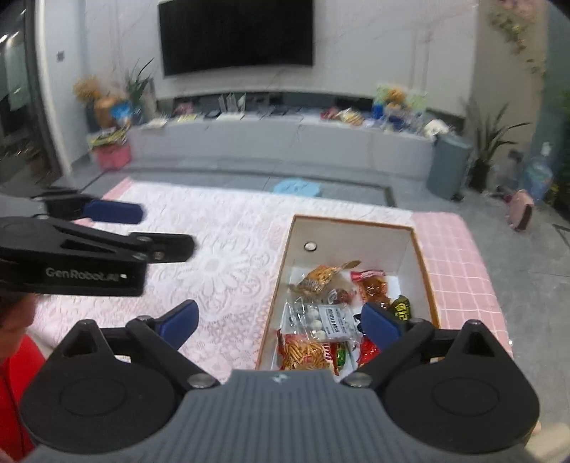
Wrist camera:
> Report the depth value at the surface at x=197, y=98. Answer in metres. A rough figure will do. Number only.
1.98
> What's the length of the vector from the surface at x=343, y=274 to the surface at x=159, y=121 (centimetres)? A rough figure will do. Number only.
215
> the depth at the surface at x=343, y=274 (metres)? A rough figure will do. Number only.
0.50
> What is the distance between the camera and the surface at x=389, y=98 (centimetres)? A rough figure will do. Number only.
160
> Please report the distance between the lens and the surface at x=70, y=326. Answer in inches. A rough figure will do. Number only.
15
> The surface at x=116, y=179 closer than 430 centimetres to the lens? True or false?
True
